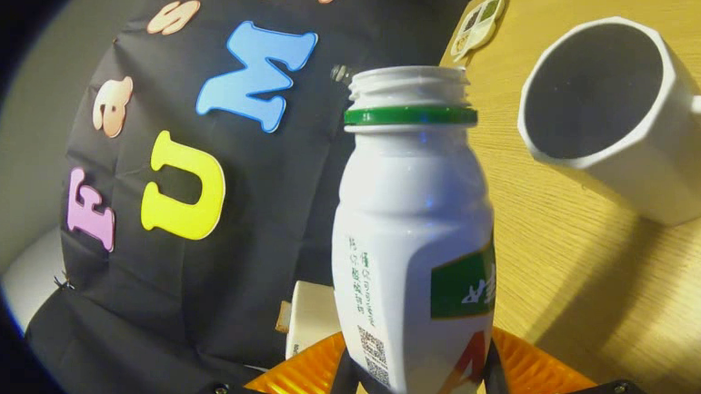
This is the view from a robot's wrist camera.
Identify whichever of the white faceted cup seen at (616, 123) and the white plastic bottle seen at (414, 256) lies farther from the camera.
The more distant is the white faceted cup.
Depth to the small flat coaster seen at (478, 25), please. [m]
It's roughly 0.476 m from the lens.
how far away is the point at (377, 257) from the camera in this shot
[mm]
Roughly 76 mm from the viewpoint.
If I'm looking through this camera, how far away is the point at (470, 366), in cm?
Somewhere near 8.4 cm.
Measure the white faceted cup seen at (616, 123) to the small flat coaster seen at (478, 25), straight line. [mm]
About 527 mm.
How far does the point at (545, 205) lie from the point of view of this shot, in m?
About 0.199 m.
